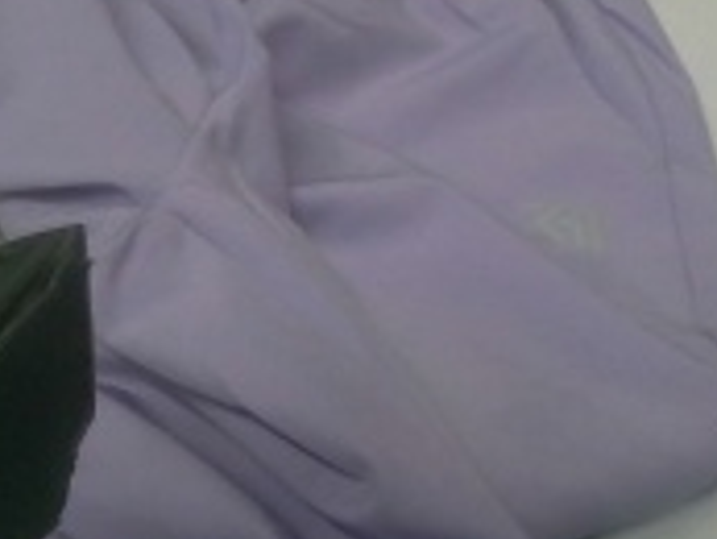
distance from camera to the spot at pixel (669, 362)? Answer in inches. 8
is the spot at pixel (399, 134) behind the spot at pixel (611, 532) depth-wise yes
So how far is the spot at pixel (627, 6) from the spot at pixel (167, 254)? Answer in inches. 8
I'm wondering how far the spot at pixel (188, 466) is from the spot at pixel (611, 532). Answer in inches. 3
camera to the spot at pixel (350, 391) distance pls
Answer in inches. 7
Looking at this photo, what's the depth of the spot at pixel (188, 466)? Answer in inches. 7
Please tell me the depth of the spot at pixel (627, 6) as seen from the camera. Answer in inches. 13
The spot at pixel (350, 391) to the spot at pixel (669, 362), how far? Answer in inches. 3
